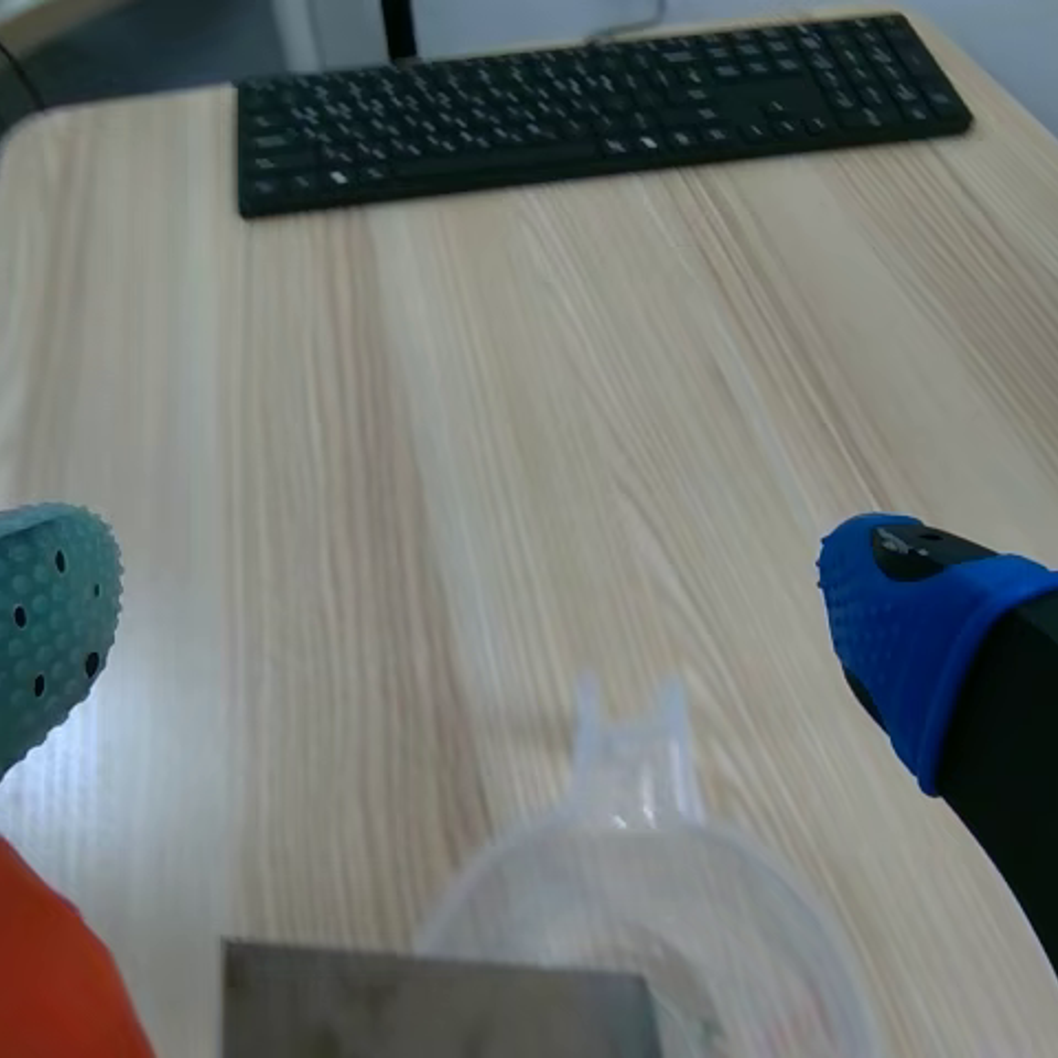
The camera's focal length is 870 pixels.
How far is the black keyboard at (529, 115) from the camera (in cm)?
51.2
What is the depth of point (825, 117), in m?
0.491
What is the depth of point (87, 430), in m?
0.377
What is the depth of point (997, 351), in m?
0.397
